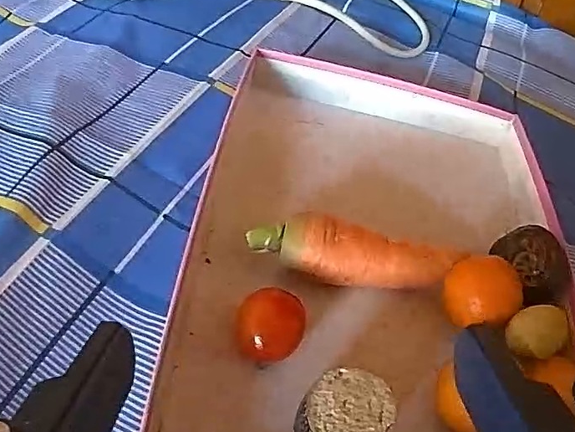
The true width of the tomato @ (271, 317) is 29 mm.
